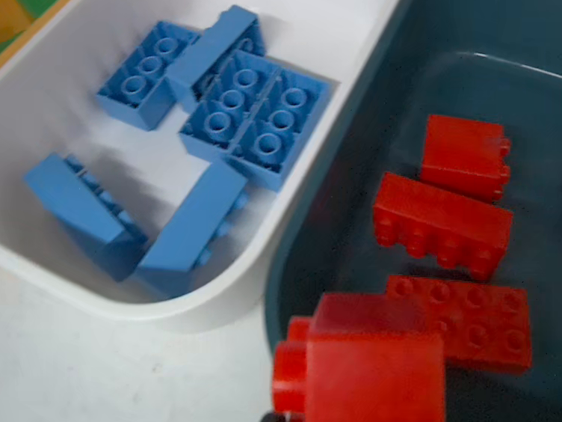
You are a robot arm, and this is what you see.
Operator: Is it false that the long blue lego at [102, 228] sits right of the photo's centre?
Robot: yes
Operator: Sorting detections by x ascending, would the red lego at [431, 219] come before or after an object sitting exactly at the image centre?
Robot: after
Operator: If a robot told to pick up whichever of the long blue lego at [102, 228] or the red lego at [431, 219] is on the right grabbed the wrong one, which did it grab?
Robot: the long blue lego
